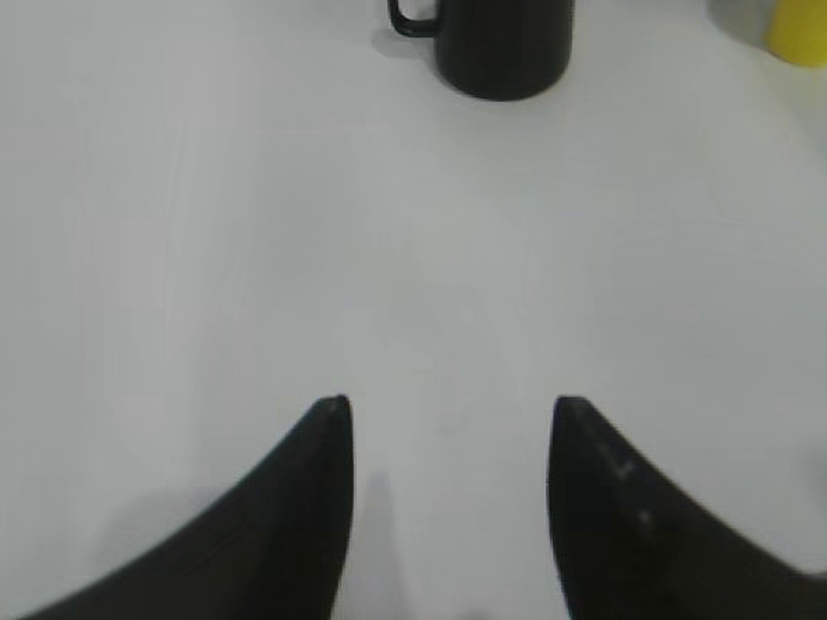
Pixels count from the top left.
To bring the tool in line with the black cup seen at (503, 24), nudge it right.
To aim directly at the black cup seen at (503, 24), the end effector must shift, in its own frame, up.
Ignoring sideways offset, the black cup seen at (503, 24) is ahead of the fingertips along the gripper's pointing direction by 32 centimeters.
